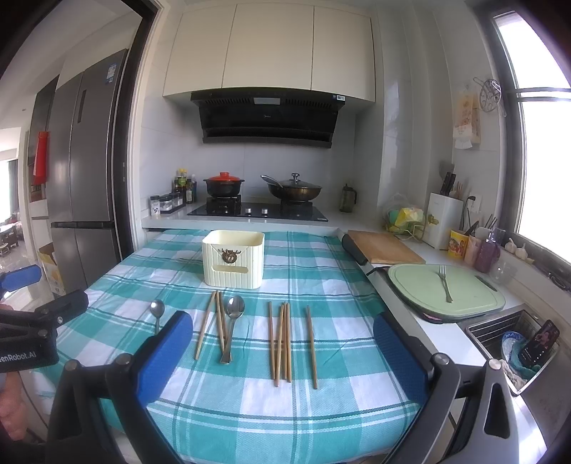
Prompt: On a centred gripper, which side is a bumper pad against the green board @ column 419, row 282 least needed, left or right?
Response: Left

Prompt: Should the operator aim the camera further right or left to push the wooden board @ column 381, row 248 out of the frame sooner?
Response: Left

